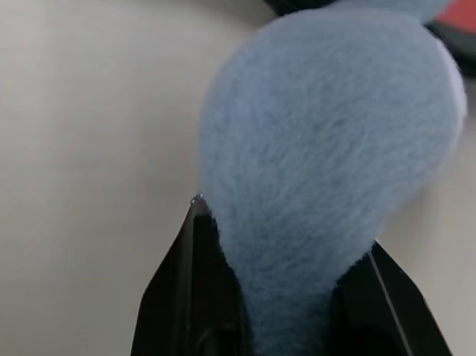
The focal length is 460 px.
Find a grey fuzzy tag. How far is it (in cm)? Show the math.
Pixel: (328, 148)
Endpoints: (206, 100), (395, 210)
Apparent span = sqrt((395 - 206)**2 + (210 - 100)**2) = 219 px
Real span ~ 3.2 cm
Depth = focal length * real span / apparent span = 460 * 3.2 / 219 = 6.7 cm
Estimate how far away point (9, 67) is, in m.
0.128
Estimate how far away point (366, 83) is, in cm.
6.3
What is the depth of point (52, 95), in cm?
13.1
